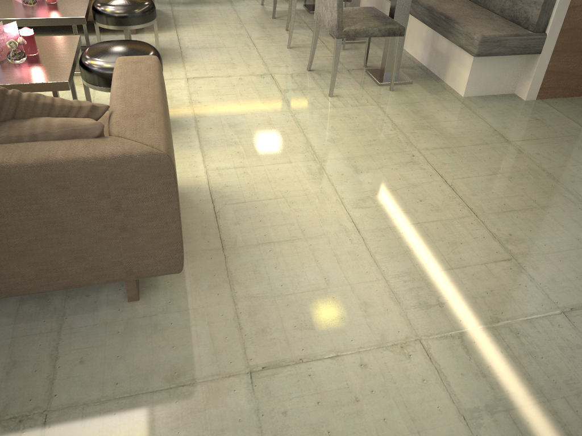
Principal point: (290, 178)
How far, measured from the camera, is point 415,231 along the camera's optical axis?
219cm

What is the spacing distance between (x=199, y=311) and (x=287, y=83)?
6.70ft

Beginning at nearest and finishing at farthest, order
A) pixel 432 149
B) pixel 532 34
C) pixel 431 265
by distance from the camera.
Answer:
pixel 431 265
pixel 432 149
pixel 532 34

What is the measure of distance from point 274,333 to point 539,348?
899 mm

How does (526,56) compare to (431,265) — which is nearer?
(431,265)

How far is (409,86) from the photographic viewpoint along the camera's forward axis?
11.5 ft

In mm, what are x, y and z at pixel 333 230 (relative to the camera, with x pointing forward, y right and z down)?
(2172, 185, 224)

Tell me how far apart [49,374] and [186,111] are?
1.80 m

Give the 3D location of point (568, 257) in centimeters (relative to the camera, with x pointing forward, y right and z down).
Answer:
(210, 116, 33)

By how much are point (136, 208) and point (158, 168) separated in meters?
0.15

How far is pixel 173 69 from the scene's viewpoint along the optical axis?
3553mm

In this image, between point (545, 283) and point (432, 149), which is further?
point (432, 149)

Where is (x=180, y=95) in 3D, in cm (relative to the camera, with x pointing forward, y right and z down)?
(321, -71, -53)

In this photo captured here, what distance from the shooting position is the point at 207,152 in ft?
8.68

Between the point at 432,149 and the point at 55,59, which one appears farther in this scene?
the point at 432,149

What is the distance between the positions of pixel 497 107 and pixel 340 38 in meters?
1.13

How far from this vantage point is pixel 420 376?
1596 millimetres

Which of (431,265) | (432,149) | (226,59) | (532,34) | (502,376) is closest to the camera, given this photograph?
(502,376)

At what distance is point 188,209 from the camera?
2245 mm

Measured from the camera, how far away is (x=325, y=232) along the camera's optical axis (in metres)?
2.16

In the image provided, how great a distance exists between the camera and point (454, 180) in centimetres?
254

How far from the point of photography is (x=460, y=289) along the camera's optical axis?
1916 mm

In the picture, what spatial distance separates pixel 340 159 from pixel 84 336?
151 centimetres
